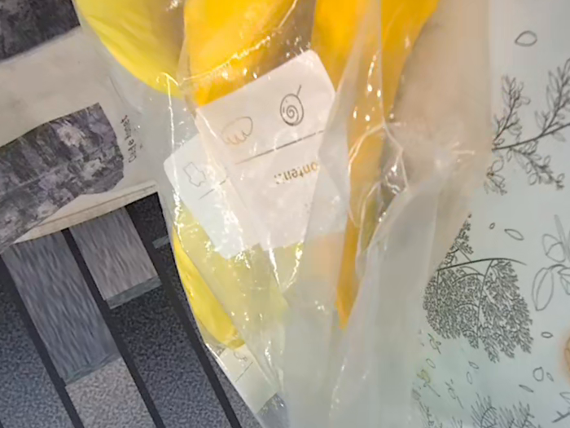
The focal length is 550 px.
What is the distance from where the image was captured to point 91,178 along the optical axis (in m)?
0.66

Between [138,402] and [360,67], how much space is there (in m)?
0.77

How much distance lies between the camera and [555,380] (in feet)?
0.61

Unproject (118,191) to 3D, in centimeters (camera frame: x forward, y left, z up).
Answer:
(75.3, 20.8, 2.2)

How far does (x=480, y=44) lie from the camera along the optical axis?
157 millimetres

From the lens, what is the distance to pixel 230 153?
0.17 m

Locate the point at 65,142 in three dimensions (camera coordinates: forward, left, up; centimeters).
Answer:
(60.6, 21.8, 6.4)

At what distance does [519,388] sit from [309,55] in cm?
15.2

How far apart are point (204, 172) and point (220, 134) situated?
0.02m

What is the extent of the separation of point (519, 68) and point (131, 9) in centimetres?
11.5

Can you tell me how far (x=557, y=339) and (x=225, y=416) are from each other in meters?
0.72

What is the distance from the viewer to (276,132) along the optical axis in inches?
6.21

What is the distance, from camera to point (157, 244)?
2.861ft

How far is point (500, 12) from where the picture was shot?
15.0 centimetres

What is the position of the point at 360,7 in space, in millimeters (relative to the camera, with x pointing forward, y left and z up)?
(133, -19, 45)

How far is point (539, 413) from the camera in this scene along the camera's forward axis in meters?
0.20

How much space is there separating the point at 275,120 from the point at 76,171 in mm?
528

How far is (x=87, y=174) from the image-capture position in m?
0.65
